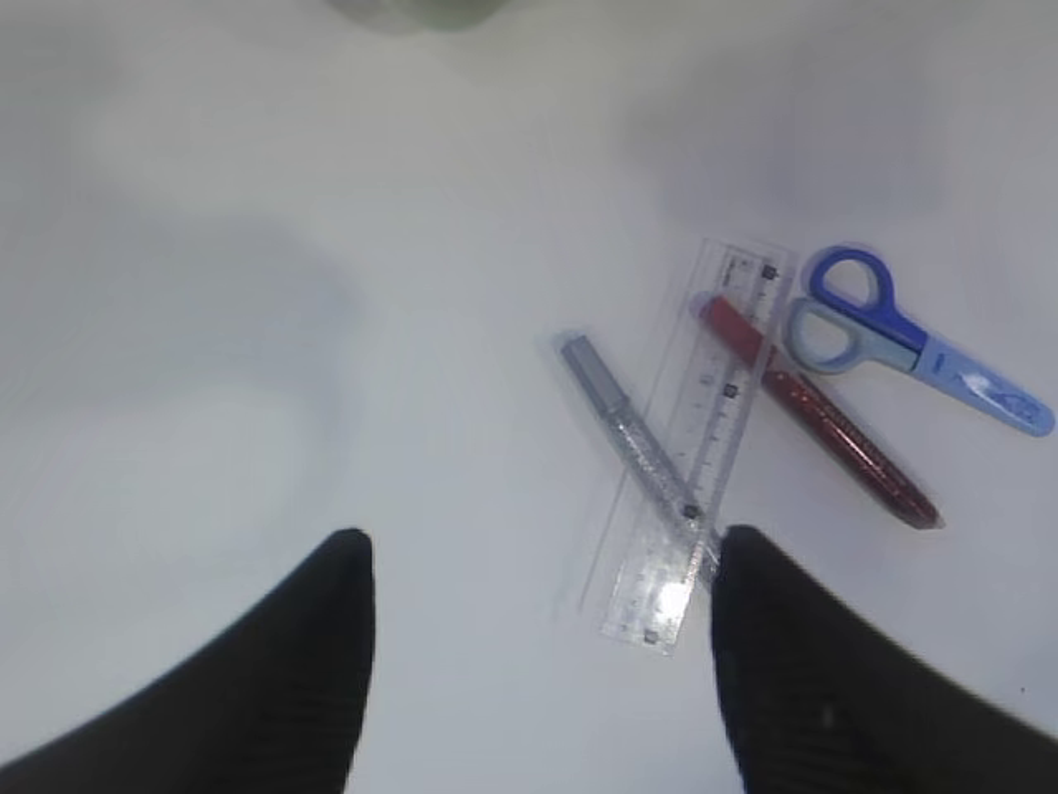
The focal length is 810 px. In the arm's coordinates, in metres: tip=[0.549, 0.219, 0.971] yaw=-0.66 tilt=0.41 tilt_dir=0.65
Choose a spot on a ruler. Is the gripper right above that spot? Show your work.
Ruler: at (706, 387)
Going straight down, the gripper lands at: (479, 466)
Offset right in the image ≈ 0.092 m
Offset up in the image ≈ 0.032 m
Image right, in the arm's axes = (cos(yaw), sin(yaw)) = (cos(-0.66), sin(-0.66)) = (0.790, -0.613)
Image up, in the arm's axes = (-sin(yaw), cos(yaw)) = (0.613, 0.790)
Move = offset right × image right + offset up × image up = 0.092 × (0.790, -0.613) + 0.032 × (0.613, 0.790) = (0.092, -0.031) m
New position = tip + move = (0.549, 0.219) + (0.092, -0.031) = (0.641, 0.188) m
Distance to move = √(0.092² + (-0.031)²) = 0.097 m
Lined up (within 0.02 m)? 0.097 ≥ 0.02, so no
